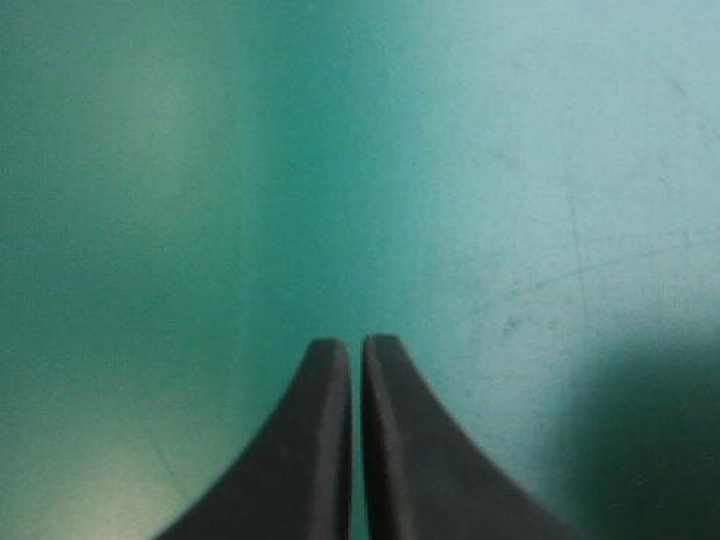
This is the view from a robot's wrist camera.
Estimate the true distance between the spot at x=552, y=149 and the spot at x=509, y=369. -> 10.9 cm
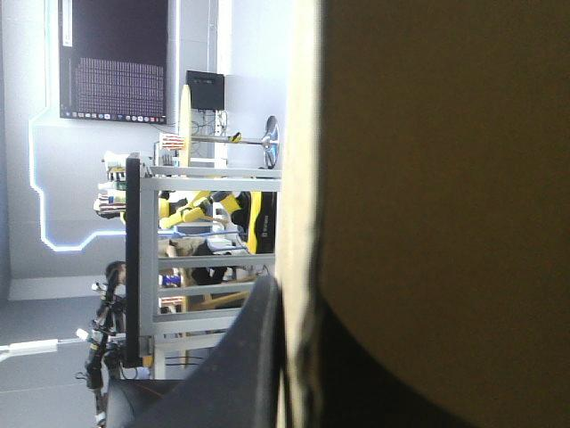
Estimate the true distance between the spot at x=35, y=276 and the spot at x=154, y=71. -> 361.0 cm
